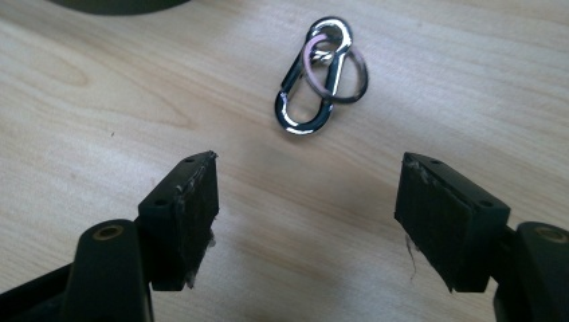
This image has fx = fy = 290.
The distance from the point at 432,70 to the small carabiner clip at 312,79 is 5.2 cm.
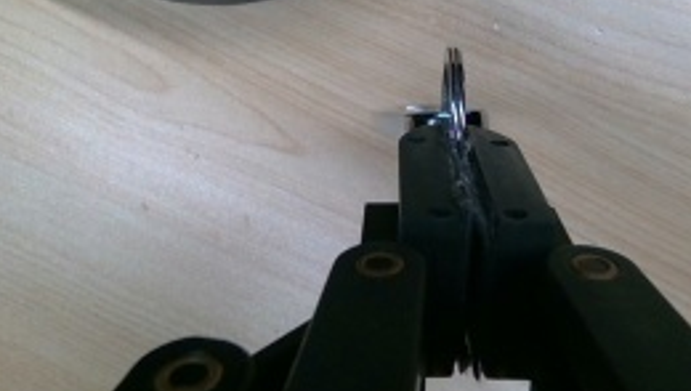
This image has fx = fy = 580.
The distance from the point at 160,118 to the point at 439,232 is 14.1 cm.
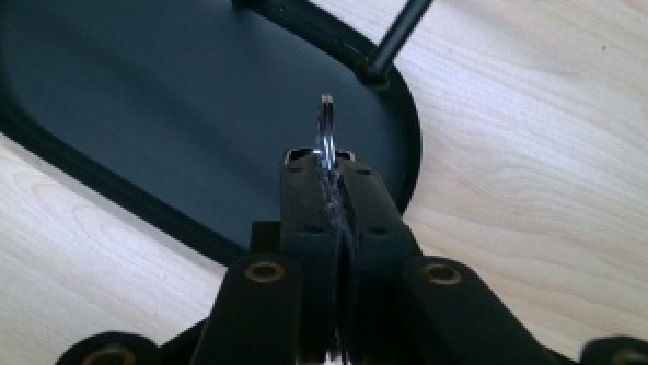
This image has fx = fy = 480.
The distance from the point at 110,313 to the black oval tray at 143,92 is 14.2 cm.
